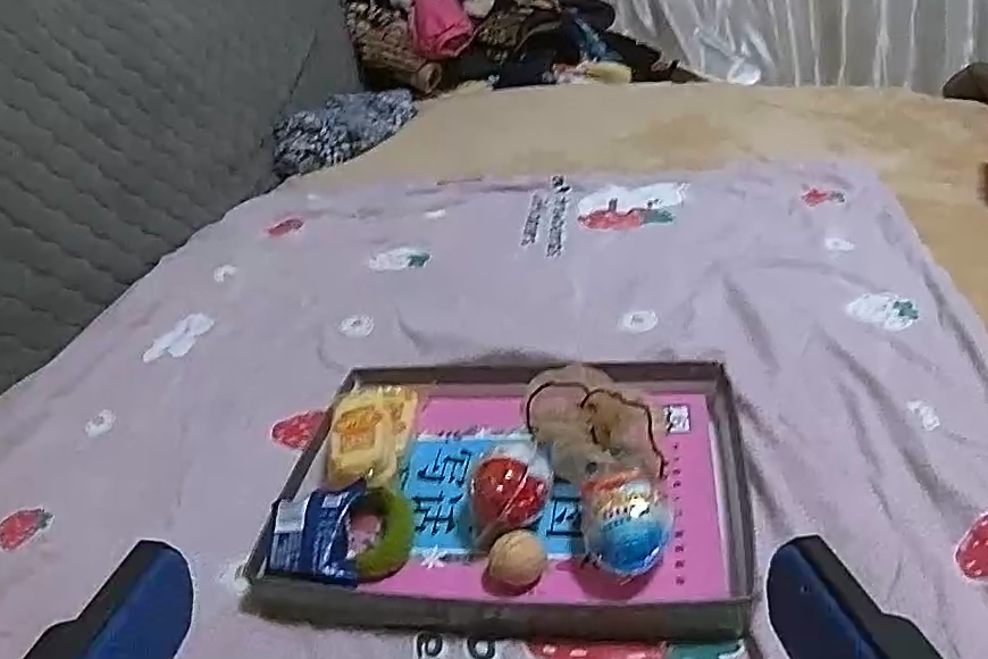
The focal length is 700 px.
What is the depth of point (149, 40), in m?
1.02
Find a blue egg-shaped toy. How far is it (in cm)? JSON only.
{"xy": [626, 515], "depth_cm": 37.9}
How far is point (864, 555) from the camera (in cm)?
36.7
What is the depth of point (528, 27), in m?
1.84
